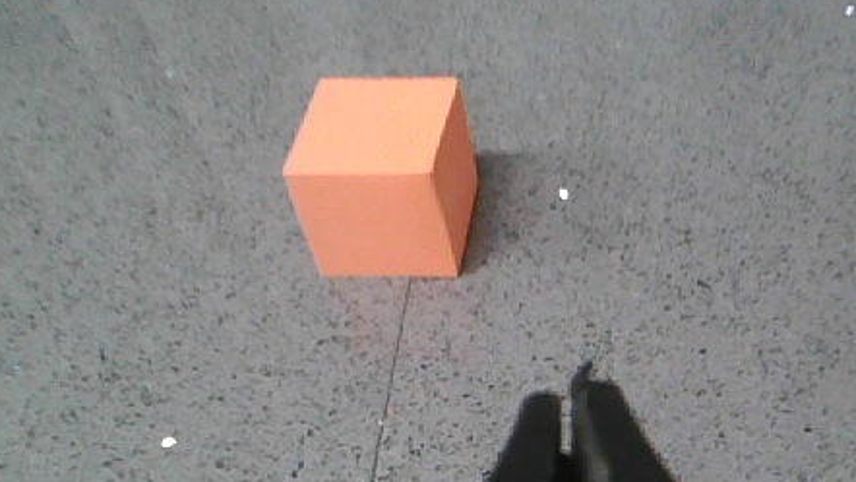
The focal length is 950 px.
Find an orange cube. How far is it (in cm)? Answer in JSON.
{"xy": [378, 171], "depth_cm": 36.7}
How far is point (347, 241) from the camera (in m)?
0.394
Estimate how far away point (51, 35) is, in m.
0.557
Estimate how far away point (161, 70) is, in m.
0.526
